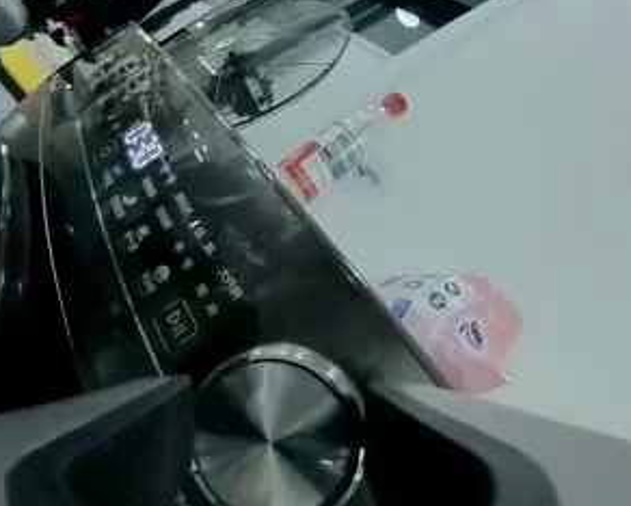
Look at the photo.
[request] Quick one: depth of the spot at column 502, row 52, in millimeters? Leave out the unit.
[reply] 1109
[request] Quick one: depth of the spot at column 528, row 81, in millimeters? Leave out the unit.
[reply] 1039
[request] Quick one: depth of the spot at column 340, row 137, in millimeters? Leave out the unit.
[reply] 380
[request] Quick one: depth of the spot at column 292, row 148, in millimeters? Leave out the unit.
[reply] 1121
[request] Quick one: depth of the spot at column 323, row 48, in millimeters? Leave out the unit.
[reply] 1854
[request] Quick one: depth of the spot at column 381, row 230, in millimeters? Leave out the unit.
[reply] 969
